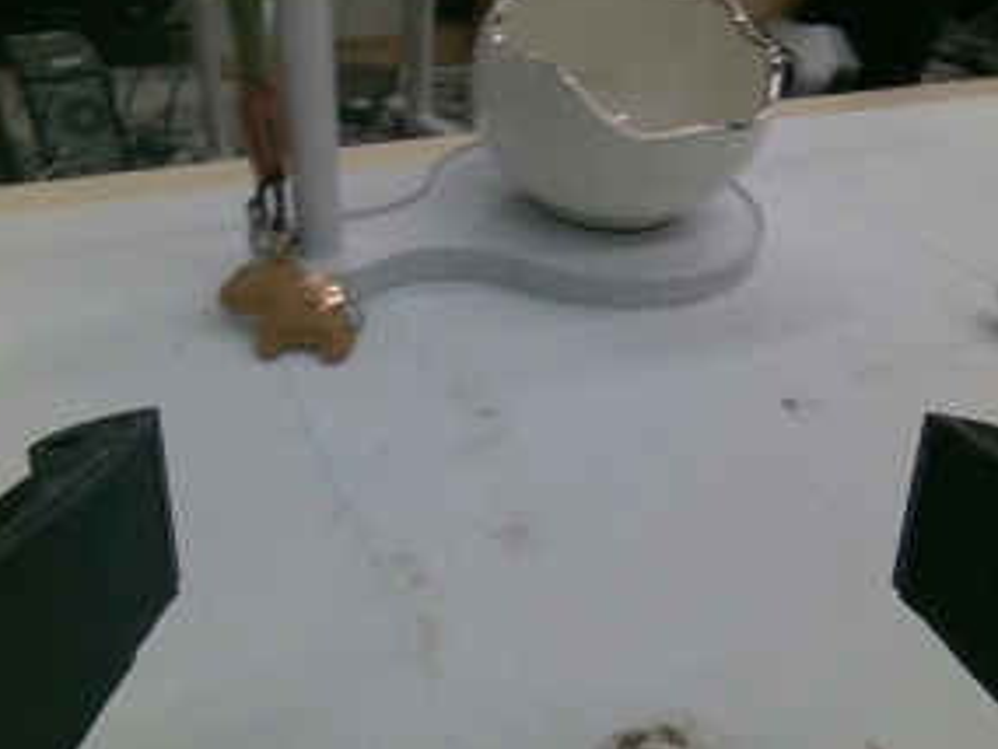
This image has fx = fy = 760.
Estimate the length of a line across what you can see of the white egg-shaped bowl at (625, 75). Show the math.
True span: about 12.8 cm
Edges: (474, 105), (772, 105)
Span in pixels = 772 - 474 = 298 px
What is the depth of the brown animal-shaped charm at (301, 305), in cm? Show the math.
True span: about 3.7 cm
Edges: (257, 340), (332, 282)
Span in pixels = sqrt((332 - 257)^2 + (340 - 282)^2) = 95 px
Depth = focal length * true span / span in pixels = 760 * 3.7 / 95 = 29.6 cm
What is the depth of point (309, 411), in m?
0.27
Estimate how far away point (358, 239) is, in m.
0.33
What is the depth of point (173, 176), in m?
0.45
